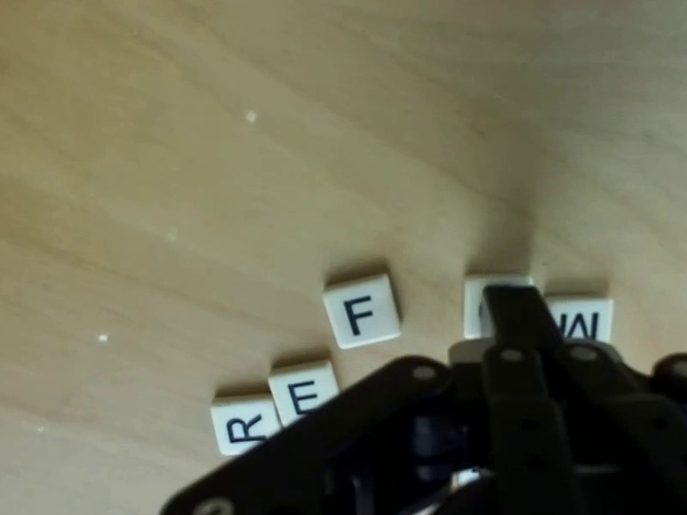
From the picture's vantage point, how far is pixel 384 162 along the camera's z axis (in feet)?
0.535

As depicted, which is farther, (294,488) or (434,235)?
(434,235)

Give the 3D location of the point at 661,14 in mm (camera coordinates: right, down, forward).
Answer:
(77, -59, 145)

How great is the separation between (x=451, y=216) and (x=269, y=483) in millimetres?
95

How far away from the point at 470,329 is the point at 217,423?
81mm

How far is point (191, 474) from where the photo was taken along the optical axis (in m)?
0.206

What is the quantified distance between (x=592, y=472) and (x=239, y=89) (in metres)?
0.118

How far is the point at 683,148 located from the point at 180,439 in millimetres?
168

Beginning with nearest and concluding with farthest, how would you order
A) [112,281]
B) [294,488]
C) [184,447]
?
1. [294,488]
2. [112,281]
3. [184,447]

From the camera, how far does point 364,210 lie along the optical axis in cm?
16.8

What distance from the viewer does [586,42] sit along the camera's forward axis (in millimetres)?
148

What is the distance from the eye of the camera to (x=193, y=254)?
0.177m

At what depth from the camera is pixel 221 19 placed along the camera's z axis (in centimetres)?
15.3

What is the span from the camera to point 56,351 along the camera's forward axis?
19.1 centimetres

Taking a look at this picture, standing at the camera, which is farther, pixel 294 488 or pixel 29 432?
pixel 29 432

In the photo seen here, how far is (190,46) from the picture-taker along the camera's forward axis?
0.511 feet

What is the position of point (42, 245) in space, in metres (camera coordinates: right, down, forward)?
(-0.081, -0.003, 0.179)

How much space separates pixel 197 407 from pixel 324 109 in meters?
0.099

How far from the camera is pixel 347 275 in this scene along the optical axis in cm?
17.6

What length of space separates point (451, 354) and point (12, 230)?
12.2 cm

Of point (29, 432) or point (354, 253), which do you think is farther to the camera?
point (29, 432)

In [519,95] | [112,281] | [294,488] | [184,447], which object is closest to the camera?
[294,488]

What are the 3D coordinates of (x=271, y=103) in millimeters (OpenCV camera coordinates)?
(-18, -39, 159)
